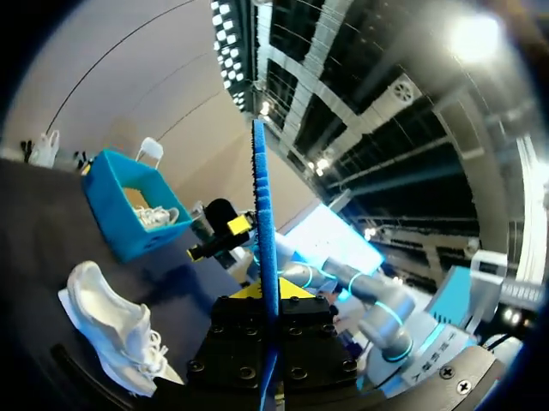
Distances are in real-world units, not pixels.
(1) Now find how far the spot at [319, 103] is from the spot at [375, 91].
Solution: 2.122 m
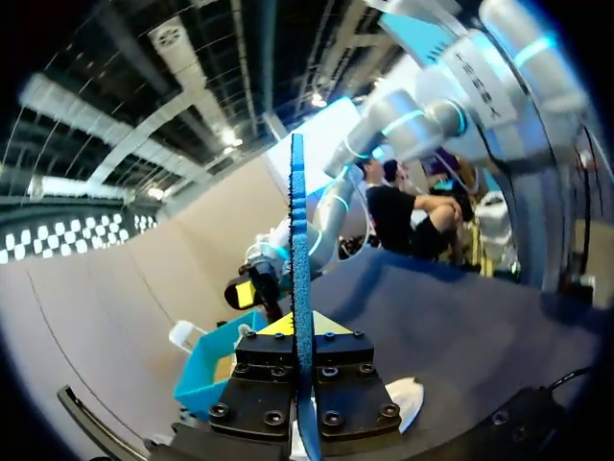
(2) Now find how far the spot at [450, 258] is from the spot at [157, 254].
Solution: 3.196 m
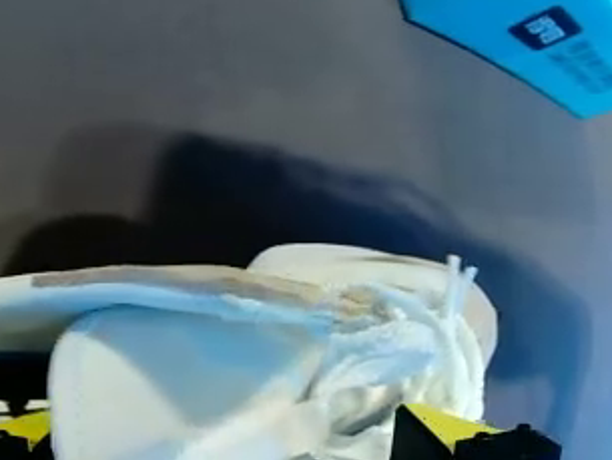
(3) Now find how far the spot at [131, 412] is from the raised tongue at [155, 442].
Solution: 0.008 m
